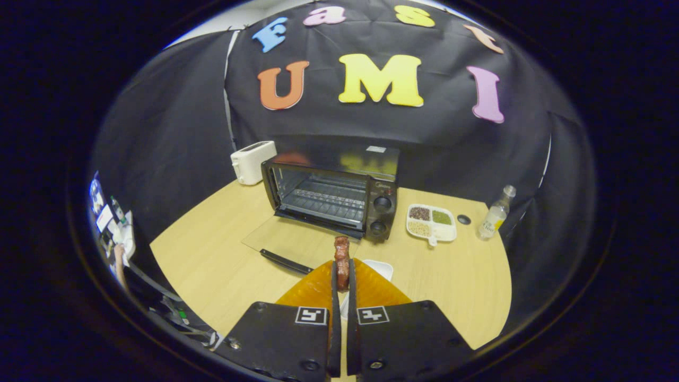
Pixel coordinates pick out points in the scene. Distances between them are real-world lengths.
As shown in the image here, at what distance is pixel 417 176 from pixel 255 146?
0.772m

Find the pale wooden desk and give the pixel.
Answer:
[212, 265]

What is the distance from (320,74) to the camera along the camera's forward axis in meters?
0.571

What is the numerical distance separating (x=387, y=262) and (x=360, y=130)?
1.890 ft

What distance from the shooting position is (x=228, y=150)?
2.948ft

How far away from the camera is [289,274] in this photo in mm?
327

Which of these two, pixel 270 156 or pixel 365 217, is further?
pixel 270 156

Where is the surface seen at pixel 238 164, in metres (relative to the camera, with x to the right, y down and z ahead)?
(-0.449, -0.144, 0.617)

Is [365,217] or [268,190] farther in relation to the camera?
[268,190]

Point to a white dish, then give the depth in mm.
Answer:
(383,268), 300 mm

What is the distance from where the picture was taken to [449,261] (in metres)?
0.341

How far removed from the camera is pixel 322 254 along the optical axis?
386mm

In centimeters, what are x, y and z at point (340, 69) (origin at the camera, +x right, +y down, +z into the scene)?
(-1.5, -62.0, 53.9)

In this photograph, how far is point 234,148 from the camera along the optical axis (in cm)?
94.5

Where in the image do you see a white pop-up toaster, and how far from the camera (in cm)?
[253, 162], 63.4 cm

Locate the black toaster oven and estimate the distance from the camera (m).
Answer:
(339,193), 0.535 m

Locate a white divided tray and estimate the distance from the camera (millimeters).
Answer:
(431, 223), 448 millimeters

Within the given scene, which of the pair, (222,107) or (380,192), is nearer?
(380,192)

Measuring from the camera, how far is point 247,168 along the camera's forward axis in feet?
2.050

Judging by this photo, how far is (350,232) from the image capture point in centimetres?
42.0

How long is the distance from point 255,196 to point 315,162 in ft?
1.243

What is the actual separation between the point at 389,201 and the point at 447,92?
59.5cm

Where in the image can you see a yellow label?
(496, 213)
